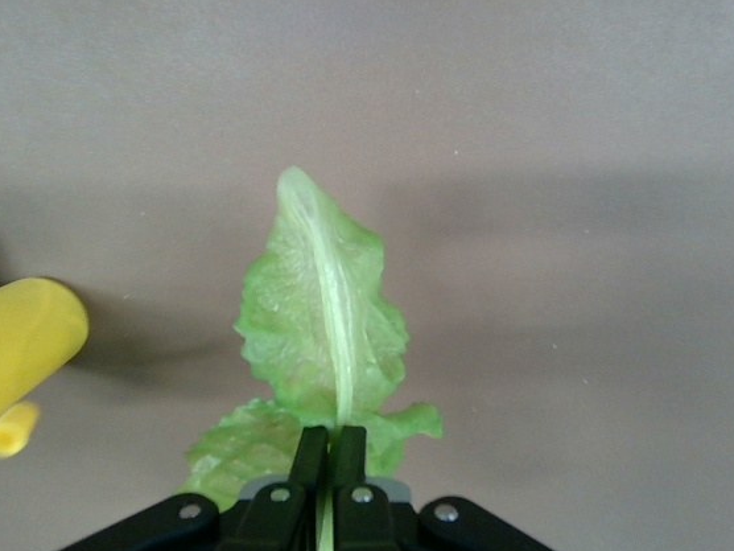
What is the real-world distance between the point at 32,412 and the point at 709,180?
0.996 feet

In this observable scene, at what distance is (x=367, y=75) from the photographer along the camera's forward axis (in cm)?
23.7

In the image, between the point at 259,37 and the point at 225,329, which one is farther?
the point at 225,329

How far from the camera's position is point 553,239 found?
262 millimetres

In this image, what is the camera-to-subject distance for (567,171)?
0.252m

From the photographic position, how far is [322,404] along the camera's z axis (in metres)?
0.153

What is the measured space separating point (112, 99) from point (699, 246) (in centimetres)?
30.2

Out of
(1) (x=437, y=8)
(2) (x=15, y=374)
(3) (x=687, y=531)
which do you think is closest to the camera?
(2) (x=15, y=374)

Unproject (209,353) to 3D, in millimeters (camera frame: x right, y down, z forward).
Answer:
(-86, 42, 279)

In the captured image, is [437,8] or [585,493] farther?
[585,493]

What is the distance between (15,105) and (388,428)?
0.229 m

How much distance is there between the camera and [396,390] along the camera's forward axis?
0.287 m

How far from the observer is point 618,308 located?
274 mm

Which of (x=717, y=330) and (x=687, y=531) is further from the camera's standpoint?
(x=687, y=531)

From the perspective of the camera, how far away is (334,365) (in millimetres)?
149

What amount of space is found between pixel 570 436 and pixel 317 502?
8.35 inches

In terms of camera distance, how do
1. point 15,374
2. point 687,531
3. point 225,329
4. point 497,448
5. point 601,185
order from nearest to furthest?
point 15,374
point 601,185
point 225,329
point 497,448
point 687,531

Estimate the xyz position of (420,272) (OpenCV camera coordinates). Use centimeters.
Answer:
(2.8, -0.1, 26.6)

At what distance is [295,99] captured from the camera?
0.240 m

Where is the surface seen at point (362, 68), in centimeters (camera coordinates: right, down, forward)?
(-0.2, -9.6, 23.6)

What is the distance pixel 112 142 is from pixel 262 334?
0.488 ft

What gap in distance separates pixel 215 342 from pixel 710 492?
1.024 feet

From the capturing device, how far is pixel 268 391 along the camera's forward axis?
0.287 meters
